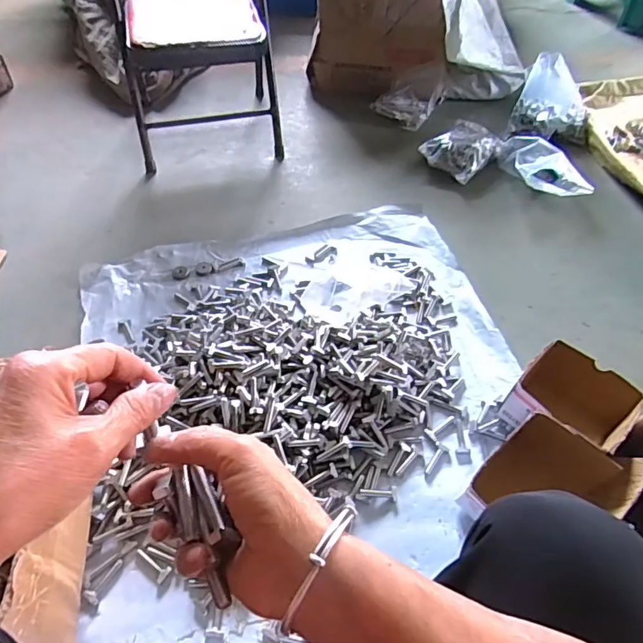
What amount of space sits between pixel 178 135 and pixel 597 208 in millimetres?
1005

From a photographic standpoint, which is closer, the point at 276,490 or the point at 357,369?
the point at 276,490

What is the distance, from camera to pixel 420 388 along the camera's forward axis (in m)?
0.789

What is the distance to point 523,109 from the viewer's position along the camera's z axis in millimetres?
1178

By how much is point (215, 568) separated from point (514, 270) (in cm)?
85.5

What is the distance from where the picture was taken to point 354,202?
1108 millimetres

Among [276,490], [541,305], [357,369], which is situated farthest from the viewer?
[541,305]

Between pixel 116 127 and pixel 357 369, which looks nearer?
pixel 357 369

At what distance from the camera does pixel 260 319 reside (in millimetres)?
834

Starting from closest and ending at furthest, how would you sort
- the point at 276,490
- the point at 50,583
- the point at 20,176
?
the point at 276,490 → the point at 50,583 → the point at 20,176

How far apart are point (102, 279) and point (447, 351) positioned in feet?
2.136

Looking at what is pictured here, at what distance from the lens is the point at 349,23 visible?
1.266 m

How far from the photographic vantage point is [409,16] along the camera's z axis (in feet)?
4.007

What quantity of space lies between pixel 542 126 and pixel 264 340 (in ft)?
2.794

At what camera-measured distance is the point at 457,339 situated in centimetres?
86.5

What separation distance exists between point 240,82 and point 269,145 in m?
0.322

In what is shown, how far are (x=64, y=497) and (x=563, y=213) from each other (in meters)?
1.104

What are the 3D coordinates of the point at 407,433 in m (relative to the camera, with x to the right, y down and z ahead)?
(0.129, 0.169, 0.752)

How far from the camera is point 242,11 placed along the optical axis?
1.094 m

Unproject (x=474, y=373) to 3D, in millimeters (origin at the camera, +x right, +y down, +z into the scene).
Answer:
(252, 86, 826)

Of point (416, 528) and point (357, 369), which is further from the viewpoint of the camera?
point (357, 369)

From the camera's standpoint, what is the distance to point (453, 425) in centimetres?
76.5

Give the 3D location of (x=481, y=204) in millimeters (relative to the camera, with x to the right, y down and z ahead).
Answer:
(349, -255, 1090)
